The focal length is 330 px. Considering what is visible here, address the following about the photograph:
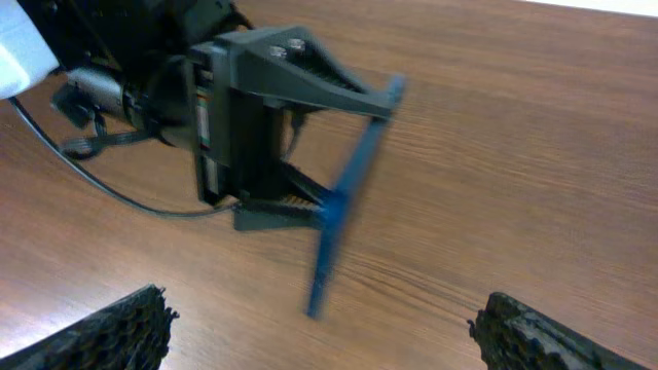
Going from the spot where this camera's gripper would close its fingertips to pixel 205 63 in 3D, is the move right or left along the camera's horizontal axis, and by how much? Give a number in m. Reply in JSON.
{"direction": "left", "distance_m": 0.058}

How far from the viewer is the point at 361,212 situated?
391 millimetres

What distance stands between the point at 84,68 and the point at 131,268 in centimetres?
29.7

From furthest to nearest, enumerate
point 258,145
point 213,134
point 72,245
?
point 72,245 → point 258,145 → point 213,134

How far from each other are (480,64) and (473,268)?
0.836ft

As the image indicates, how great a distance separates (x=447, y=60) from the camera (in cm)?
43.1

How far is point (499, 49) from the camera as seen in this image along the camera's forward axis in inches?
16.66

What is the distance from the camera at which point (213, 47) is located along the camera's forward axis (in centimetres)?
15.0

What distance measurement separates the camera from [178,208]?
1.416 ft

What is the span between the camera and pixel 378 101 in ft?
0.543

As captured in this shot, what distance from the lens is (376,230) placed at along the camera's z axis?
0.382 meters

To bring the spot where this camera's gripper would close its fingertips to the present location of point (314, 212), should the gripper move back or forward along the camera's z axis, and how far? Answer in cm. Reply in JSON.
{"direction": "forward", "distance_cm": 11.4}

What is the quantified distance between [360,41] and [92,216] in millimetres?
438

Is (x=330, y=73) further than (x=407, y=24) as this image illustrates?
No

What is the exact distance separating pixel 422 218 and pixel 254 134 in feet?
0.793

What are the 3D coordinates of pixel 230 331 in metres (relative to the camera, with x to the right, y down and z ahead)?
(-0.108, 0.167, 0.376)

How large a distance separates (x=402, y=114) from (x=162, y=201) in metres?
0.331

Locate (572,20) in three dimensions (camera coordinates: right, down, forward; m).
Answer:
(0.312, -0.208, 0.418)

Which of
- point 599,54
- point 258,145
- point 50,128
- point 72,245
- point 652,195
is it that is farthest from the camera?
point 50,128

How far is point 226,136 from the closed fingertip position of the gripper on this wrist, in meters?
0.114

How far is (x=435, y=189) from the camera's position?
0.386 meters

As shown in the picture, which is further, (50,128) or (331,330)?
(50,128)

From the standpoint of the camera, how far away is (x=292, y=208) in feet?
0.693

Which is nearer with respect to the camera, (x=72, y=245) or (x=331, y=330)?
(x=331, y=330)

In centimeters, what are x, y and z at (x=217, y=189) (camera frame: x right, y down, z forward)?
(-6.8, 0.4, 20.9)

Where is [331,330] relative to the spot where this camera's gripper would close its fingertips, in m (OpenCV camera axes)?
(0.006, 0.124, 0.265)

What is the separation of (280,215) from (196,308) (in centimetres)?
25.4
